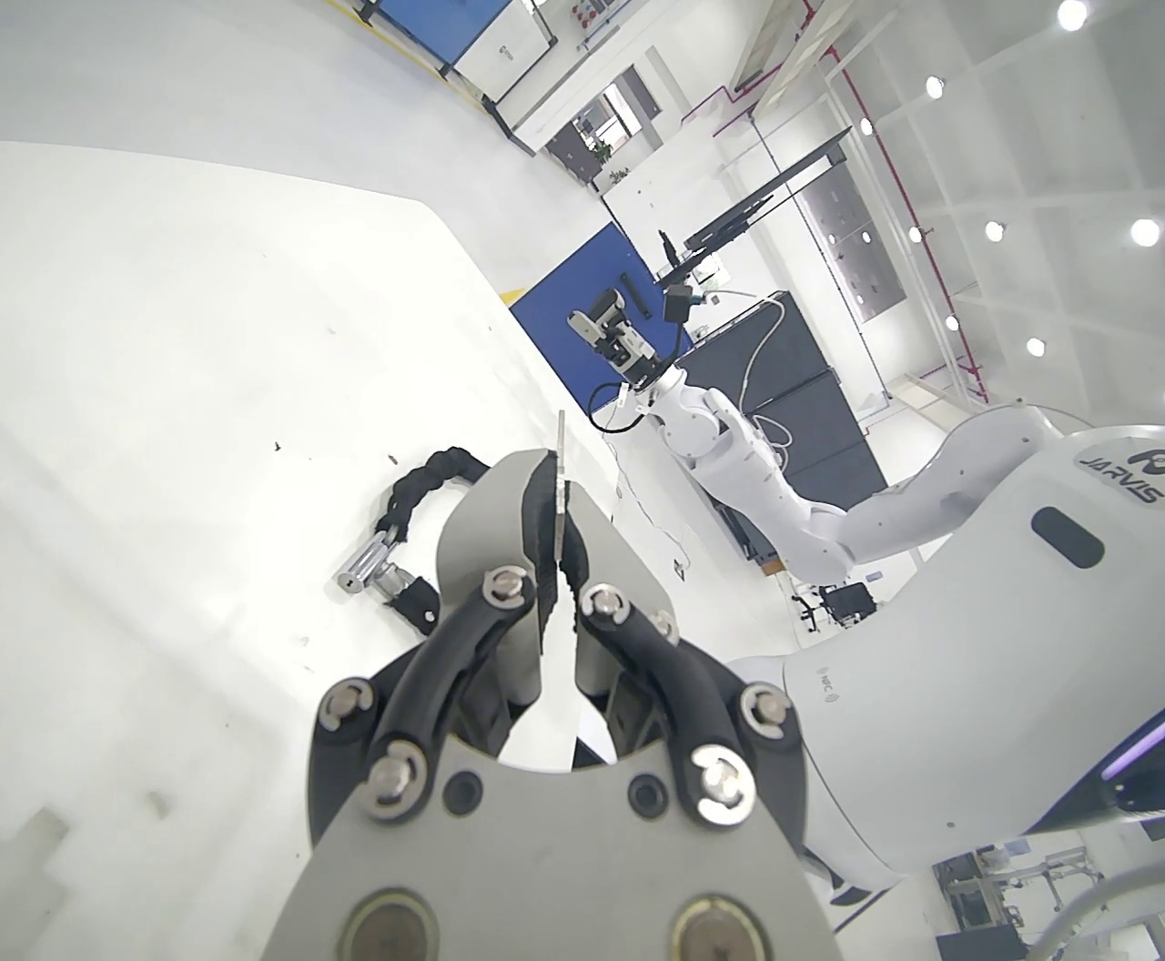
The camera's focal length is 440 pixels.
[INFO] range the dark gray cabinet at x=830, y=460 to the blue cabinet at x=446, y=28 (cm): 502
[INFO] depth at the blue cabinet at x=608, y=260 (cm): 118
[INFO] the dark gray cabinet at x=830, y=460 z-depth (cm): 368
